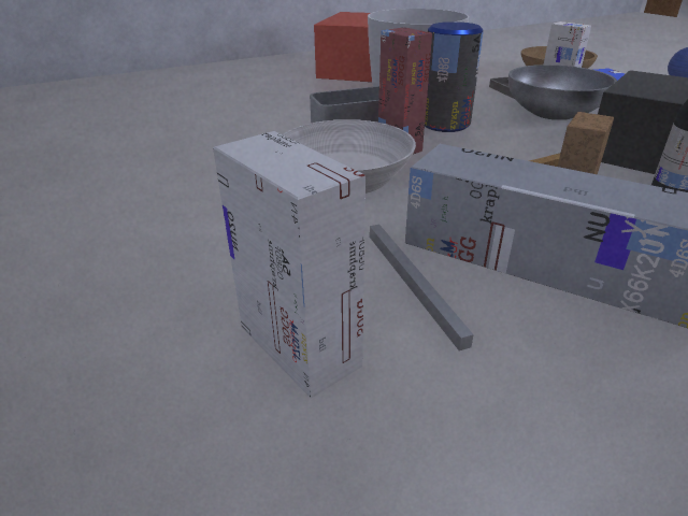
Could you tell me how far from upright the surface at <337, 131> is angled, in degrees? 31°
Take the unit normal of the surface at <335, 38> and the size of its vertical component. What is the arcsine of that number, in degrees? 0°
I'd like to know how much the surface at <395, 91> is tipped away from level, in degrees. 90°
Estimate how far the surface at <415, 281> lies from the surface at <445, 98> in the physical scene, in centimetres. 34.5 centimeters
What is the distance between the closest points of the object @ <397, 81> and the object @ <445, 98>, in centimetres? 5.7 centimeters
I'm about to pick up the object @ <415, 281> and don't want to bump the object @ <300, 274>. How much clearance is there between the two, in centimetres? 6.3 centimeters
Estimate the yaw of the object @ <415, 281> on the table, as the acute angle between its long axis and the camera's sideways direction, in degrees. 70°
